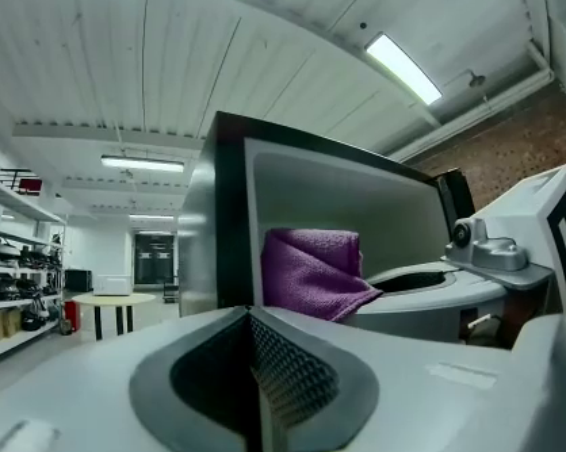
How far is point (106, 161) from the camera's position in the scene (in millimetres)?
1913

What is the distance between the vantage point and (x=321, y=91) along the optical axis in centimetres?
200.7

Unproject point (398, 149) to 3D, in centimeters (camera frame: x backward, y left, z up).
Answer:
(-315.4, -198.2, 124.2)

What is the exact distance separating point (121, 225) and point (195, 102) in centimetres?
326.2

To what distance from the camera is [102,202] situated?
3.190 metres

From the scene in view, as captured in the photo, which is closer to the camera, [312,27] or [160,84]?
[312,27]

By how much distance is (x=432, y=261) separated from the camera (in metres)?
0.341

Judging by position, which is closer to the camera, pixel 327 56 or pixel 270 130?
pixel 270 130

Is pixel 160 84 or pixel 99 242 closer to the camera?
pixel 160 84

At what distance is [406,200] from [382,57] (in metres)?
1.615

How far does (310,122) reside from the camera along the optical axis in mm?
2556

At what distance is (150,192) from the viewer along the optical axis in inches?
135.52

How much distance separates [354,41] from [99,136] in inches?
116.38

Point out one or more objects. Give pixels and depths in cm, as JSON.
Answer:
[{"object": "cloth", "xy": [312, 271], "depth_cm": 12.5}, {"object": "round table", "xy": [121, 303], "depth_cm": 158.7}]

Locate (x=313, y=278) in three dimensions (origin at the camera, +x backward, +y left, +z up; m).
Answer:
(-0.124, -0.019, -0.032)

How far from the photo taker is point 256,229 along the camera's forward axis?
13.0cm

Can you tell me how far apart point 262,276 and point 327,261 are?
4.2cm

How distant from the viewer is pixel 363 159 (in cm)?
21.5
